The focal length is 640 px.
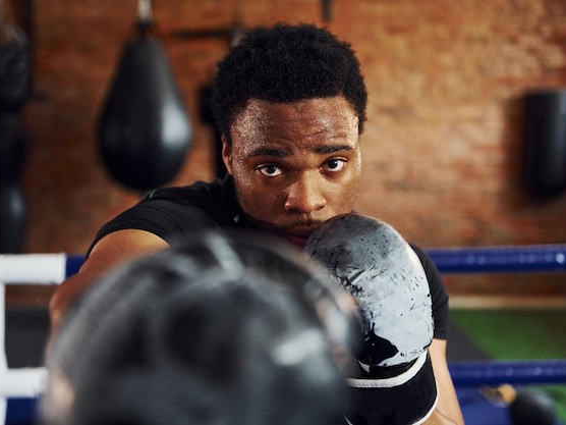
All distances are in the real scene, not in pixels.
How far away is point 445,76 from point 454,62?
0.45ft

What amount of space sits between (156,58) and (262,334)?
3.32 m

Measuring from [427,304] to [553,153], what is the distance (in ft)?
14.4

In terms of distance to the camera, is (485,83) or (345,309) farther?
(485,83)

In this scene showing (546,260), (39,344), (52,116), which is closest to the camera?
(546,260)

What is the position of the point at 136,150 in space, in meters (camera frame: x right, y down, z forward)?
(-0.78, -0.33, 3.42)

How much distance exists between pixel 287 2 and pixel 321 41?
400 cm

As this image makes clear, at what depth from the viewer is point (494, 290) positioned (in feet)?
17.0

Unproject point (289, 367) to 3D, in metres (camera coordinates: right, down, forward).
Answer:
(0.00, 0.11, 0.47)

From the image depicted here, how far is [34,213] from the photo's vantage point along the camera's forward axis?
4.78 metres

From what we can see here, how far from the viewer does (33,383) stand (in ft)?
5.36

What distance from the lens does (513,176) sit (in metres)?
5.14

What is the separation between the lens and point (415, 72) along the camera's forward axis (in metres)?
5.01

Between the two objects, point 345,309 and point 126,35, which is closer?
point 345,309

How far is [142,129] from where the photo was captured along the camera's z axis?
341cm

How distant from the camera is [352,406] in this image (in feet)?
2.69

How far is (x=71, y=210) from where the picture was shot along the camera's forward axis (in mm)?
4810

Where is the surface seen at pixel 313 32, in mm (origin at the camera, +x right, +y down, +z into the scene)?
(54, -323, 1149)

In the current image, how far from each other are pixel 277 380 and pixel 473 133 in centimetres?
492

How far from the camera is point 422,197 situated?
16.8 feet

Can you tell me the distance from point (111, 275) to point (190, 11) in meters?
4.63

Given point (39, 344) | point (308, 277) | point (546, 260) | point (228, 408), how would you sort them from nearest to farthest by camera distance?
point (228, 408) → point (308, 277) → point (546, 260) → point (39, 344)
